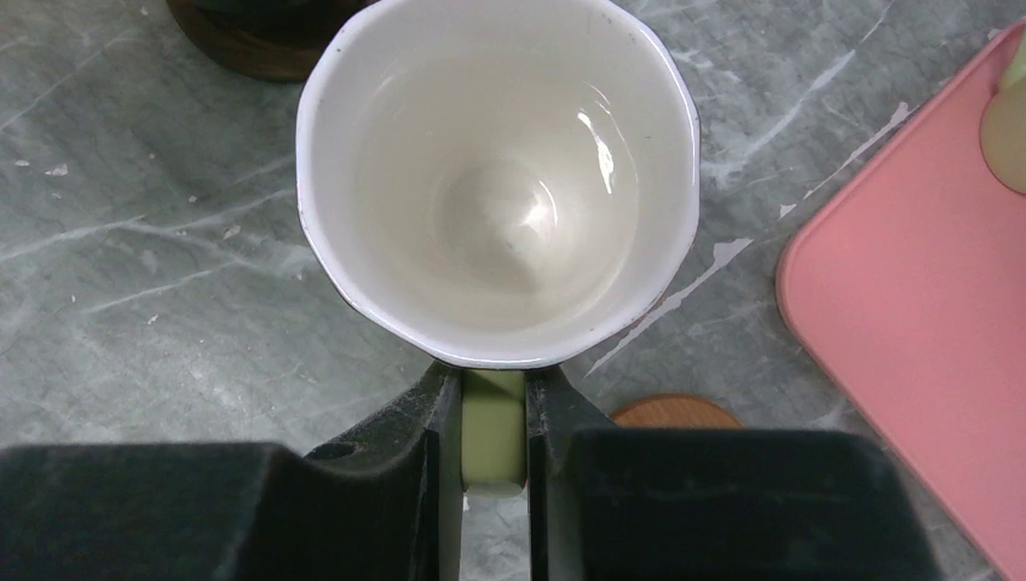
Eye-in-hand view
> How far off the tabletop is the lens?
The lens's height over the tabletop is 22.5 centimeters.
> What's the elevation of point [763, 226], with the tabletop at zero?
Relative to the tabletop, the height of point [763, 226] is 0.0 centimeters.
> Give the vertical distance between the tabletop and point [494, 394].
Measured up from the tabletop, point [494, 394] is at 10.4 centimeters.
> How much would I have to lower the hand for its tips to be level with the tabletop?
The tool tip's height over the tabletop is 7.6 centimeters.
